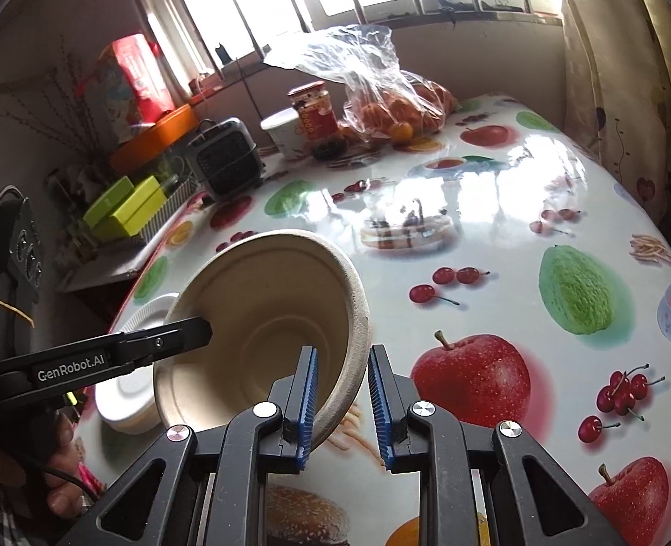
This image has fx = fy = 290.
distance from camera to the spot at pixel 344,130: 47cm
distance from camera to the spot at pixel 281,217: 38cm
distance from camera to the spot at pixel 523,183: 27cm
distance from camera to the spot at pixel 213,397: 15cm
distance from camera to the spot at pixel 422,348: 19cm
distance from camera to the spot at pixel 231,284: 18cm
